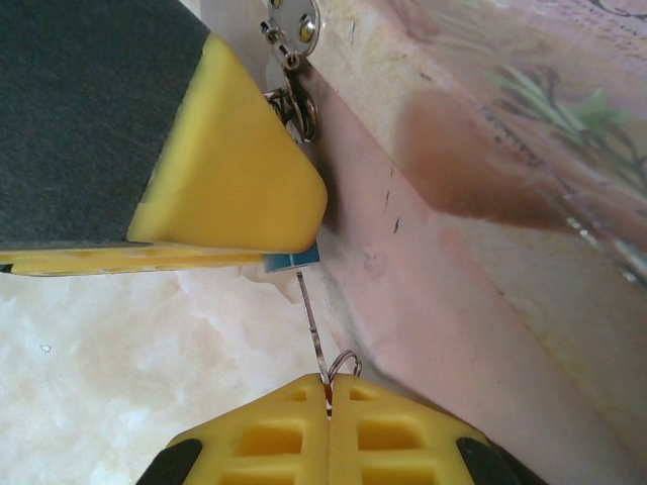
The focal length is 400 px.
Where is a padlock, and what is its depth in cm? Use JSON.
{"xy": [293, 261], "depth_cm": 8.9}
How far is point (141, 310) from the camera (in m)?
0.208
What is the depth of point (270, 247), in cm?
7.6
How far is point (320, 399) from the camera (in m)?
0.078
